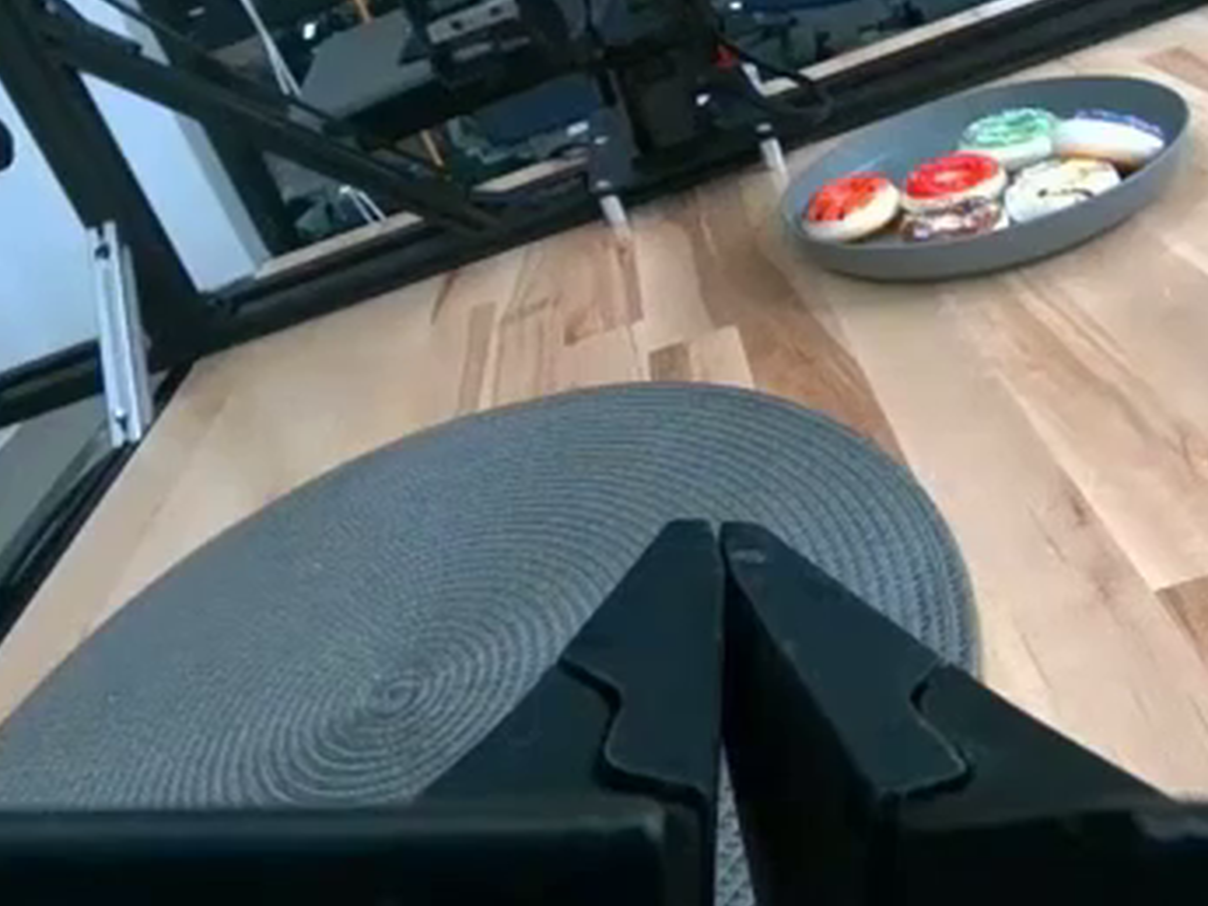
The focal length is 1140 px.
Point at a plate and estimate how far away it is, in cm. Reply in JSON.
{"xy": [929, 260], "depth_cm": 49.3}
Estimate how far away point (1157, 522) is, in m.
0.32
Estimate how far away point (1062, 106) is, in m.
0.60
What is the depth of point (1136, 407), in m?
0.37
